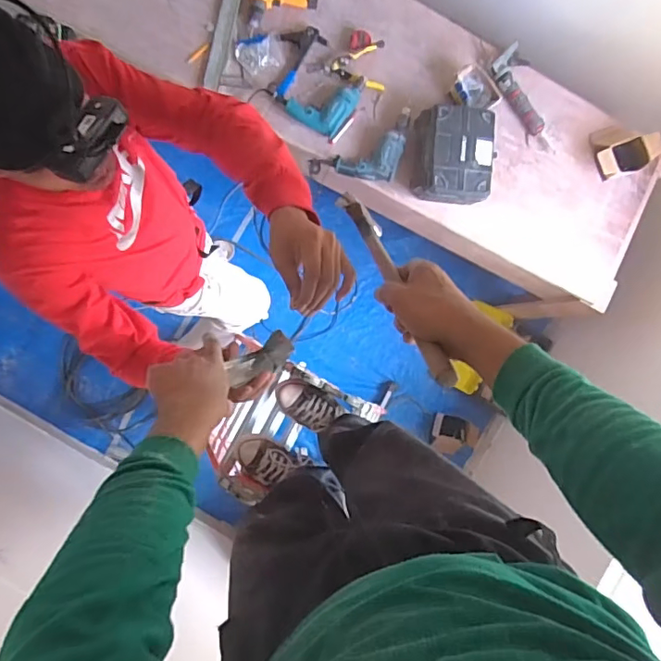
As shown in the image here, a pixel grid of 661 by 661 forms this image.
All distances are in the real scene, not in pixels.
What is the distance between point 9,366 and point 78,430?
0.367 metres

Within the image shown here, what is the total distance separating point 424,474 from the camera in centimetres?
66.9

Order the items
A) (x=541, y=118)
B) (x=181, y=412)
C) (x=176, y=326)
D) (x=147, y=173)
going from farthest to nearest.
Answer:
(x=176, y=326) > (x=541, y=118) > (x=147, y=173) > (x=181, y=412)

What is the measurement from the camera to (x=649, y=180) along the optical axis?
164.6cm

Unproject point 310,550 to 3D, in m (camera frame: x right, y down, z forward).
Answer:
(-0.022, 0.248, 0.584)

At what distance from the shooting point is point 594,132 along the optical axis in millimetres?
1614

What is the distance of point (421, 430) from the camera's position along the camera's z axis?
2.268 m

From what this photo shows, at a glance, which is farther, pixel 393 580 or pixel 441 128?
pixel 441 128

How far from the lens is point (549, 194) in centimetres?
167.7

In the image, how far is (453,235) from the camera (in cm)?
170.3

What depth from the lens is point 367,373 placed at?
7.344 ft

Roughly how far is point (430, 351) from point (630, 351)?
1.369m

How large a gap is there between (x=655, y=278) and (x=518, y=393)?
1.491 m

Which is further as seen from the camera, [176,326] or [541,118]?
[176,326]

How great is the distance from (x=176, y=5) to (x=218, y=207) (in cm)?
71.7

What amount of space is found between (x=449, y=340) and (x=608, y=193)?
1.454m

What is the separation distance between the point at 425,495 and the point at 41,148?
1.886 ft

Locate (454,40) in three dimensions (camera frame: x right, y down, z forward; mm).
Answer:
(379, -890, 1588)

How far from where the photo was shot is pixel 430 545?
0.510m

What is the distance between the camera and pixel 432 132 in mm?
1478

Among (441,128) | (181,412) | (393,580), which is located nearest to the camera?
(393,580)

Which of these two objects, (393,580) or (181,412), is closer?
(393,580)

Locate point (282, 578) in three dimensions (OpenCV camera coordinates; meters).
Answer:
(-0.053, 0.277, 0.579)
